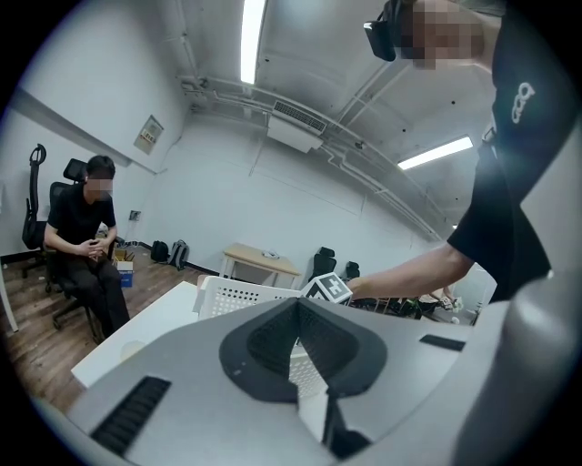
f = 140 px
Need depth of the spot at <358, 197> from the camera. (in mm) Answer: 3117 millimeters
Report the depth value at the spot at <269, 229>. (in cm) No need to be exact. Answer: 260 centimeters
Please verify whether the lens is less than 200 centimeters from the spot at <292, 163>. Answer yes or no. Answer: no
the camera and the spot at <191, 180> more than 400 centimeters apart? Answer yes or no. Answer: no
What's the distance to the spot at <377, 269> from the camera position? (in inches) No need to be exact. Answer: 132 inches
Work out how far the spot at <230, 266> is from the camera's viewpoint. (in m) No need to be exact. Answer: 2.38 meters
